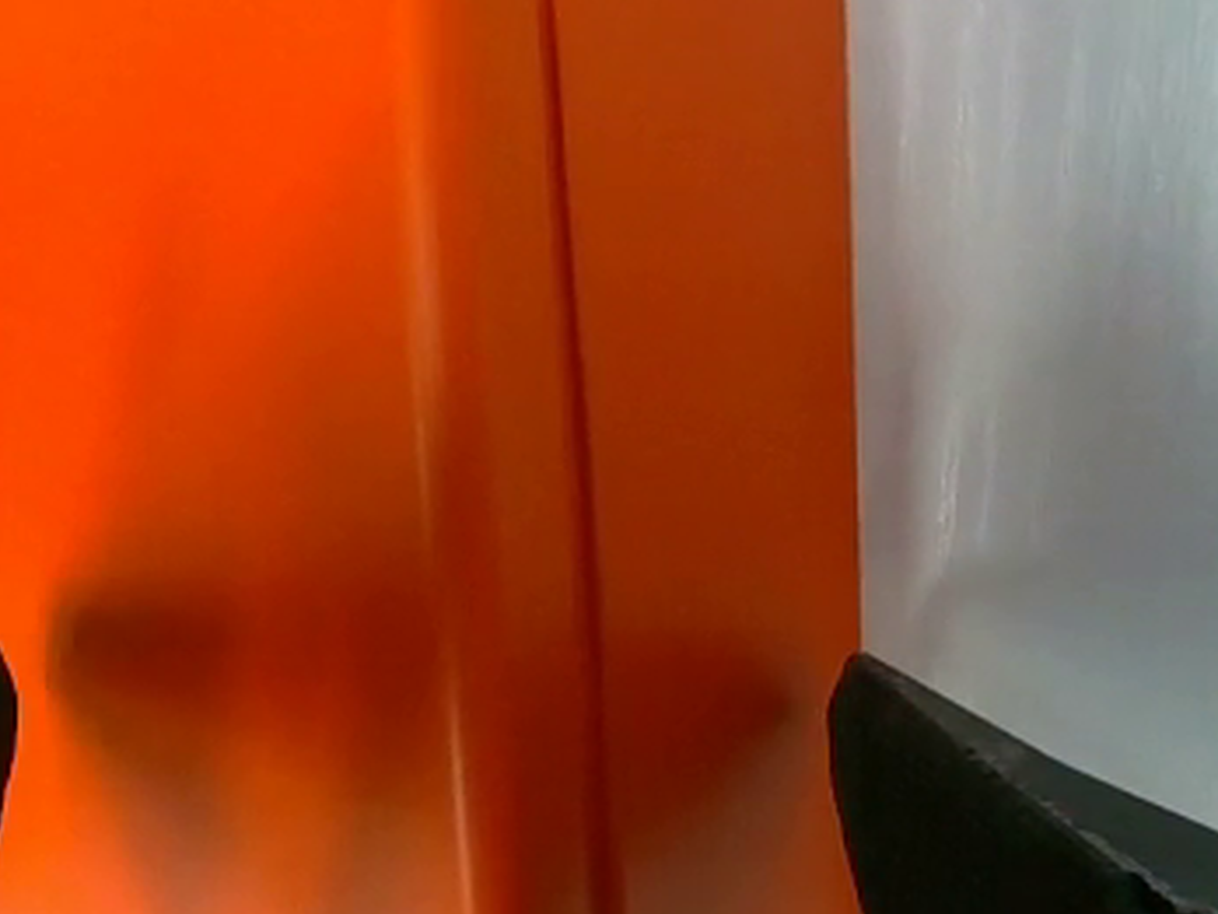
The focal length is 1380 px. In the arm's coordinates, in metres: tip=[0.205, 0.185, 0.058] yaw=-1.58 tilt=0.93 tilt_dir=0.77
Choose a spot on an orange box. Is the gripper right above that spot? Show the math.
Orange box: at (239, 173)
Spot straight below the gripper: (417, 685)
Offset right in the picture ≈ 0.000 m
Offset up in the picture ≈ 0.055 m
Picture right, in the arm's axes = (cos(yaw), sin(yaw)) = (cos(-1.58), sin(-1.58)) = (-0.009, -1.000)
Picture up, in the arm's axes = (-sin(yaw), cos(yaw)) = (1.000, -0.009)
Move = offset right · picture right + offset up · picture up = 0.000 · (-0.009, -1.000) + 0.055 · (1.000, -0.009) = (0.055, 0.000) m
Goal = tip + move = (0.205, 0.185) + (0.055, 0.000) = (0.260, 0.185) m
Length of the move = √(0.055² + 0.000²) = 0.055 m
Lined up (within 0.02 m)? 0.055 ≥ 0.02, so no
